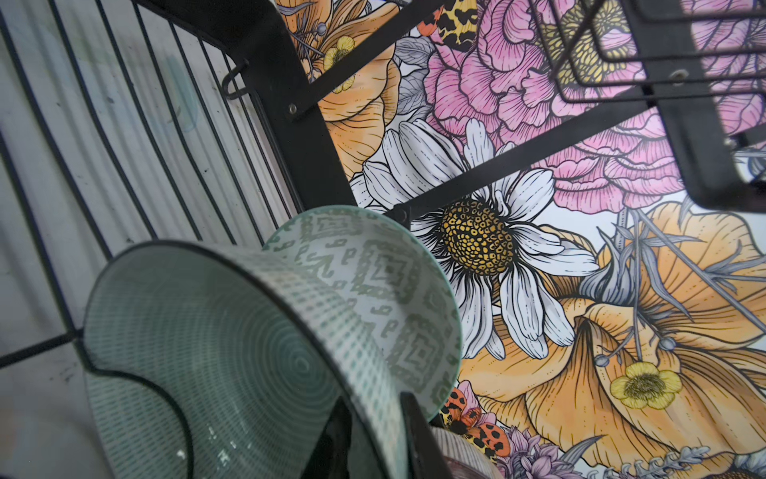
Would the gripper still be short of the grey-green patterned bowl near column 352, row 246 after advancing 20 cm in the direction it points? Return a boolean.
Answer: false
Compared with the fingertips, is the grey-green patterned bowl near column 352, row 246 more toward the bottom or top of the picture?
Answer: top
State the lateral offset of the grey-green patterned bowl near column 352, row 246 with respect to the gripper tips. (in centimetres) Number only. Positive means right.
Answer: -1.3
